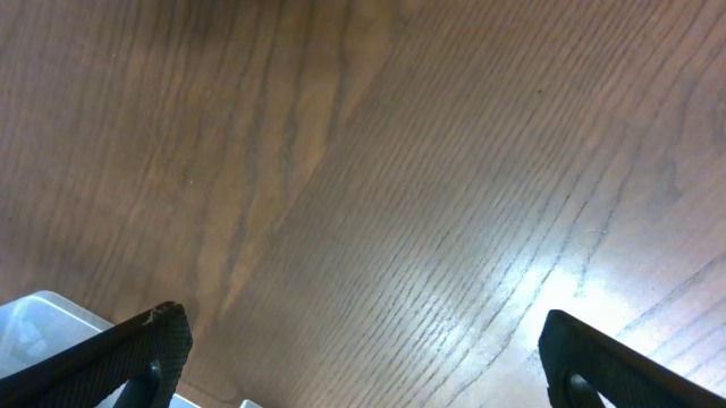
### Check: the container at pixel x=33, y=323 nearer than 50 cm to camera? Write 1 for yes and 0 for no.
1

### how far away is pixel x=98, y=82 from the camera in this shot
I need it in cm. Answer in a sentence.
Pixel x=98, y=82 appears at a camera distance of 21.7 cm.

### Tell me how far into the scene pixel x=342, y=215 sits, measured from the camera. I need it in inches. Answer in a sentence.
The estimated depth of pixel x=342, y=215 from the camera is 8.7 in.

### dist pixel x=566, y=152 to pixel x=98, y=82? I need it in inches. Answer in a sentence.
Measured in 3D, the distance from pixel x=566, y=152 to pixel x=98, y=82 is 10.7 in.

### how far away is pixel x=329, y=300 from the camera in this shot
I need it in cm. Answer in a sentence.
Along the camera's viewing axis, pixel x=329, y=300 is 23.6 cm out.

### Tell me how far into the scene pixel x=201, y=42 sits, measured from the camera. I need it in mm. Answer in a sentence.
Pixel x=201, y=42 sits 205 mm from the camera.

